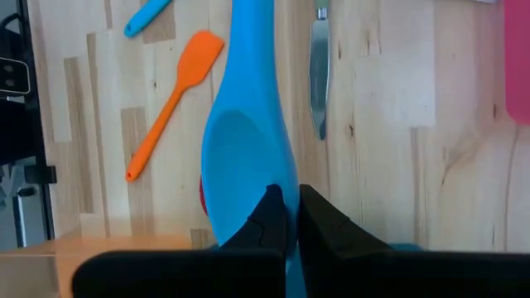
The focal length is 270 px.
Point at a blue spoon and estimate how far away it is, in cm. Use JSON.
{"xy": [247, 154], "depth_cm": 11.5}
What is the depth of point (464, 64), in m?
0.231
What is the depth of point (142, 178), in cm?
33.6
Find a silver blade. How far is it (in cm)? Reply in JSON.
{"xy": [319, 52], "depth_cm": 26.3}
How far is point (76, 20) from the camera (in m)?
0.348
